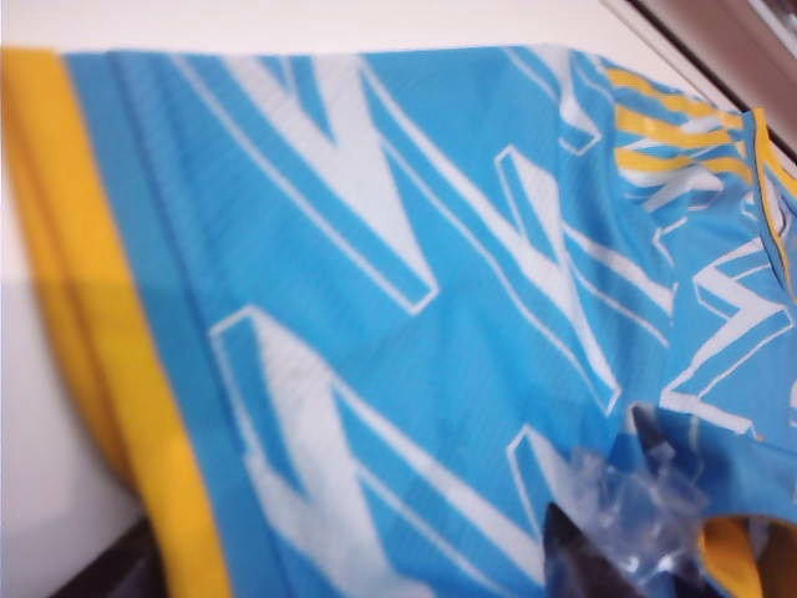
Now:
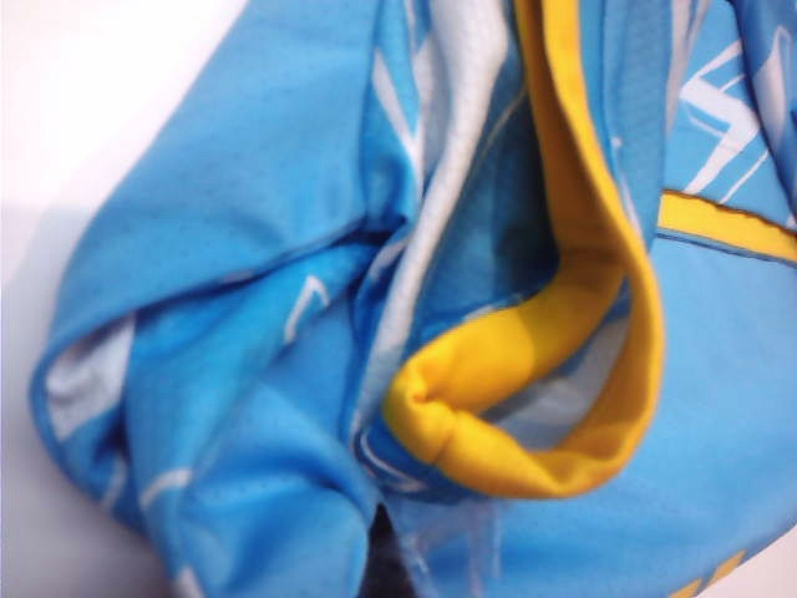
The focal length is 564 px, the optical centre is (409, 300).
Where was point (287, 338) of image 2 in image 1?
out of view
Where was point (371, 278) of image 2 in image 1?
out of view
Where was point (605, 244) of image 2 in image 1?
out of view
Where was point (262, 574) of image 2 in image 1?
out of view
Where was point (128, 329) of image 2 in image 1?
out of view
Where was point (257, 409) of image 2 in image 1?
out of view
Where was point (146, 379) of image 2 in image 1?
out of view
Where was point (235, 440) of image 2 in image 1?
out of view
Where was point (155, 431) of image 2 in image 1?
out of view
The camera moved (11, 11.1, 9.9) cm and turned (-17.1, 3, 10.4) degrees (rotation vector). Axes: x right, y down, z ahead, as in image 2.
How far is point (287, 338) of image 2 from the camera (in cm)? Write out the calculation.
Same point in image 1: out of view, so can't triangulate
Depth by eye ≈ 9.7 cm
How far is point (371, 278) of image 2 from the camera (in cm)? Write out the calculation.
Same point in image 1: out of view, so can't triangulate
Depth by eye ≈ 10.9 cm
